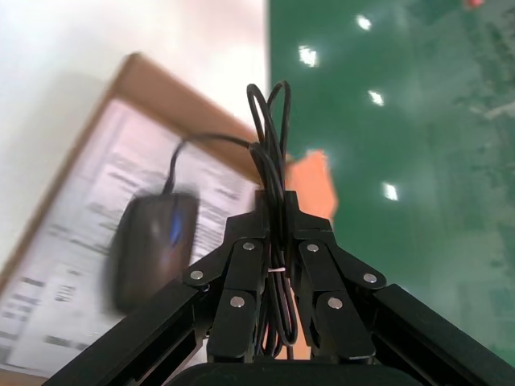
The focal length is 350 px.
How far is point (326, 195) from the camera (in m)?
0.444
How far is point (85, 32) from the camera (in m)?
0.307
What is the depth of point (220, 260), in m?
0.109
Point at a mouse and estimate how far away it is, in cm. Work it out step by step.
Location: (153, 246)
Edges: (133, 199), (195, 232)
Size in the image = √((195 − 133)² + (232 − 199)²) = 70 px
Actual size ≈ 5.4 cm
Depth = focal length × actual size / size in the image = 350 × 5.4 / 70 = 27.0 cm
